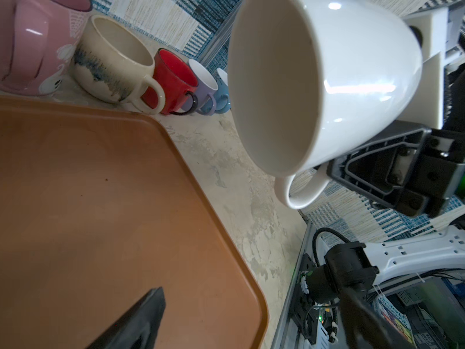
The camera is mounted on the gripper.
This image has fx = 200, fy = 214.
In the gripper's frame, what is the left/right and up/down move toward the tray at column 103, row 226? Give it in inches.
Move 6.2in left and 2.3in down.

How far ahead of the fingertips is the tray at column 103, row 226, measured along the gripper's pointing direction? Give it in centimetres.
About 10.2cm, forward only.

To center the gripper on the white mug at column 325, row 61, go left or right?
Confirmed: right.

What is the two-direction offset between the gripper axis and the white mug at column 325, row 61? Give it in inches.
Move 1.1in right and 3.5in up.

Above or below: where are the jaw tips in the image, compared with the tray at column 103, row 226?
The jaw tips appear below the tray at column 103, row 226 in the image.

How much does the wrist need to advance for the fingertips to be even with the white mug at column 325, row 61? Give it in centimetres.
Close to 1.5cm.

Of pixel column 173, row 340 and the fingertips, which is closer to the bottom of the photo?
Pixel column 173, row 340 is closer to the bottom edge than the fingertips.

